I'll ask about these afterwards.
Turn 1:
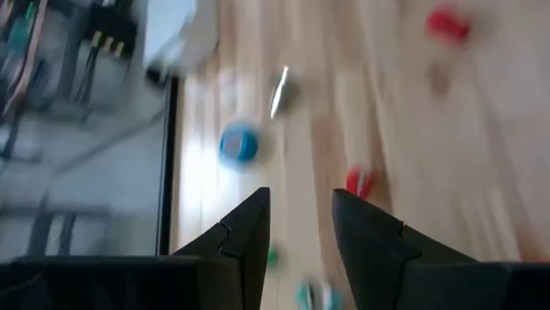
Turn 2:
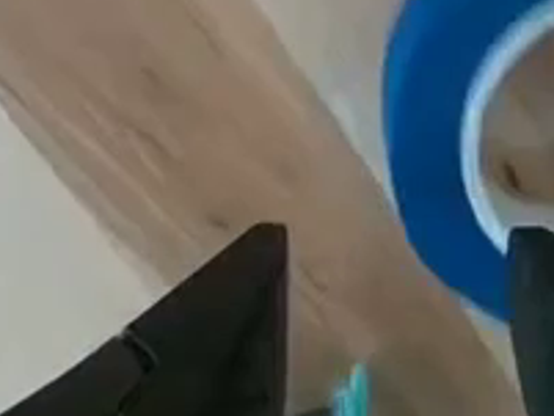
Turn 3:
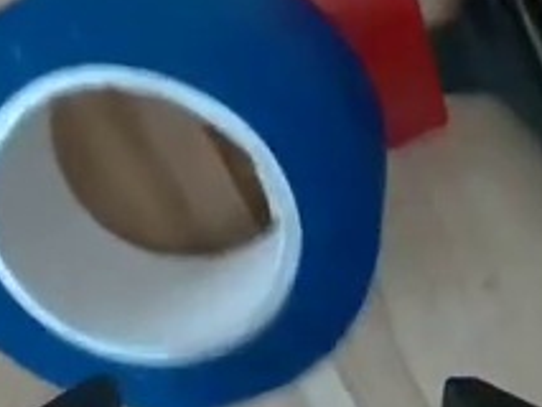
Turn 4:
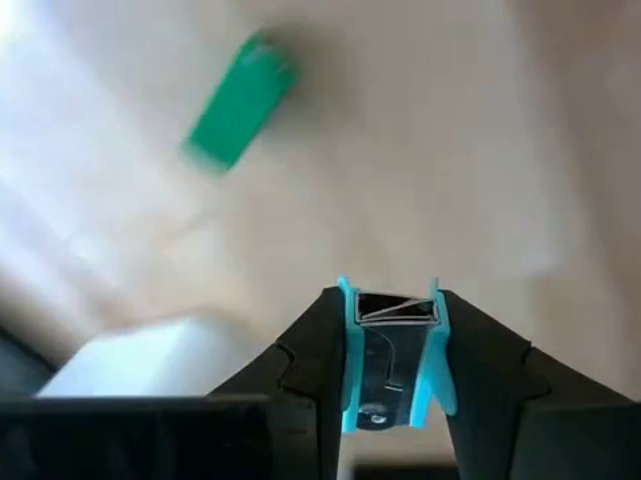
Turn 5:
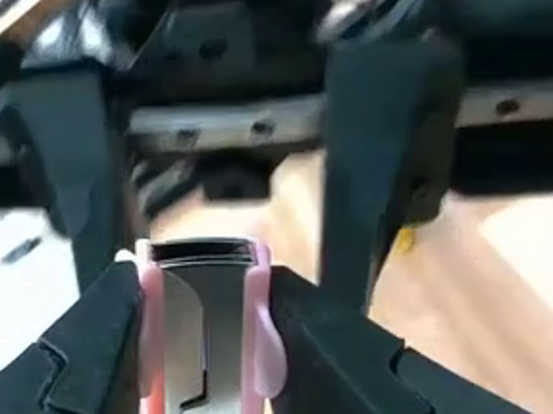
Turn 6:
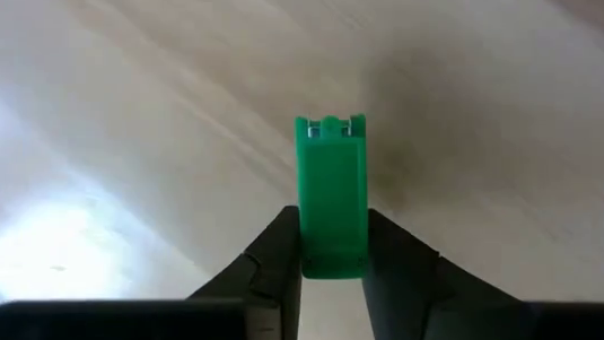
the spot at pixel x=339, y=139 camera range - 0.3 ft
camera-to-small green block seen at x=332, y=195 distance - 0.3 ft
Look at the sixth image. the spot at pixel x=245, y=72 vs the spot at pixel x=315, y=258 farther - the spot at pixel x=245, y=72
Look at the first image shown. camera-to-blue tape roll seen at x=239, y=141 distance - 1.3 ft
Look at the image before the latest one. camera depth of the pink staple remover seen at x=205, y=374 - 0.3 ft
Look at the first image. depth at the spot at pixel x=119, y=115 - 10.3 ft
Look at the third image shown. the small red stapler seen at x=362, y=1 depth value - 0.4 ft
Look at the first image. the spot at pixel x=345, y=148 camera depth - 1.1 ft
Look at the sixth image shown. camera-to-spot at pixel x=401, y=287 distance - 0.2 ft
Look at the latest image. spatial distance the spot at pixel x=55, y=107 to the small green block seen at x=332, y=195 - 0.4 ft
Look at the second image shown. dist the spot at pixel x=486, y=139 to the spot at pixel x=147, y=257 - 0.2 ft
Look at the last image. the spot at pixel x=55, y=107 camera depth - 0.4 ft
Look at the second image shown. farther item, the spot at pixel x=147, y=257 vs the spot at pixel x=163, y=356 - the spot at pixel x=147, y=257
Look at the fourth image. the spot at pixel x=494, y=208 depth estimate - 0.5 ft
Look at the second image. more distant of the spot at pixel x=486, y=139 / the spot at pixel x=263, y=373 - the spot at pixel x=486, y=139
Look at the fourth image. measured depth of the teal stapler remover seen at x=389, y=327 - 0.3 ft
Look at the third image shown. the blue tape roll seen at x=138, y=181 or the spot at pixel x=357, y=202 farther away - the blue tape roll seen at x=138, y=181
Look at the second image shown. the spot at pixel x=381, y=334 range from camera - 0.5 ft
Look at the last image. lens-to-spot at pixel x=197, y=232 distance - 0.4 ft
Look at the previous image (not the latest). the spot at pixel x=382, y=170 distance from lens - 0.5 ft
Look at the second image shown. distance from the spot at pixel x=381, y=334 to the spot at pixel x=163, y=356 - 0.3 ft
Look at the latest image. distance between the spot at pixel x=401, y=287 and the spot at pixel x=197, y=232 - 0.3 ft
